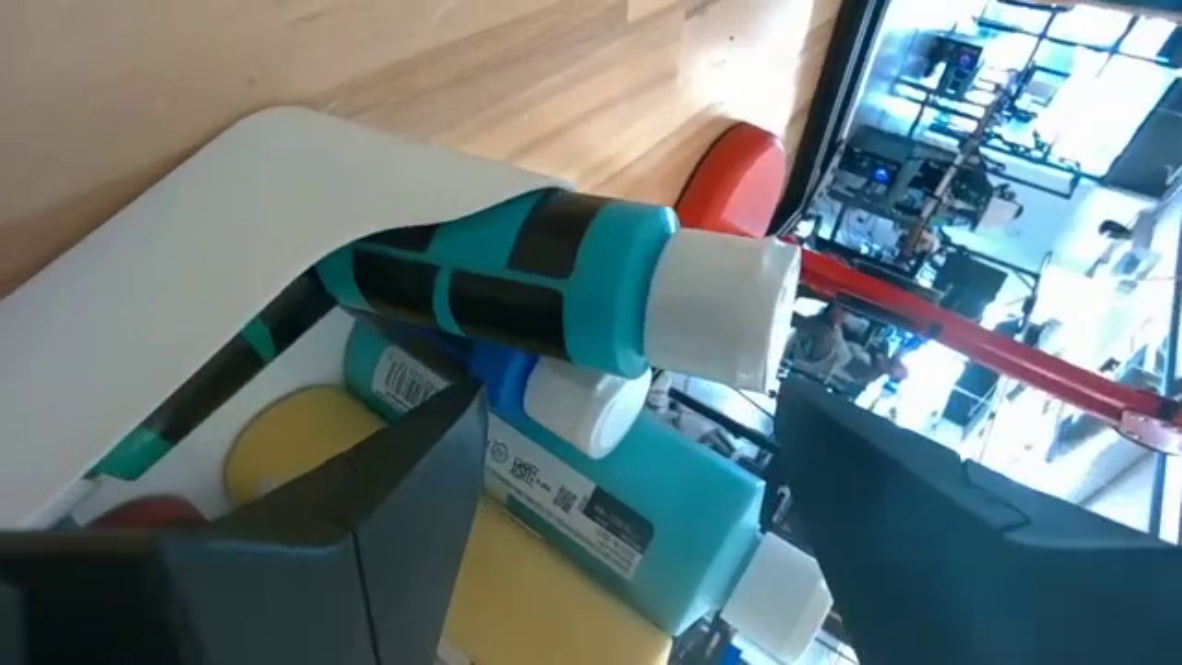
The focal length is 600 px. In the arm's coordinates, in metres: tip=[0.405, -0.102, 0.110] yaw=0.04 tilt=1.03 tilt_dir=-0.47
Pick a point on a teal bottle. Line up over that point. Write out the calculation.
Teal bottle: pixel (553, 294)
Where the gripper would land: (481, 347)
Error right in the picture ≈ 0.005 m
Error up in the picture ≈ 0.020 m
Picture right, in the arm's axes = (cos(yaw), sin(yaw)) = (cos(0.04), sin(0.04)) = (0.999, 0.040)
Picture up, in the arm's axes = (-sin(yaw), cos(yaw)) = (-0.040, 0.999)
Move = error right × picture right + error up × picture up = 0.005 × (0.999, 0.040) + 0.020 × (-0.040, 0.999) = (0.004, 0.020) m
New position = tip + move = (0.405, -0.102) + (0.004, 0.020) = (0.409, -0.082) m
Length of the move = √(0.004² + 0.020²) = 0.02040 m
Lined up already (within 0.02 m)? 0.02040 ≥ 0.02, so no
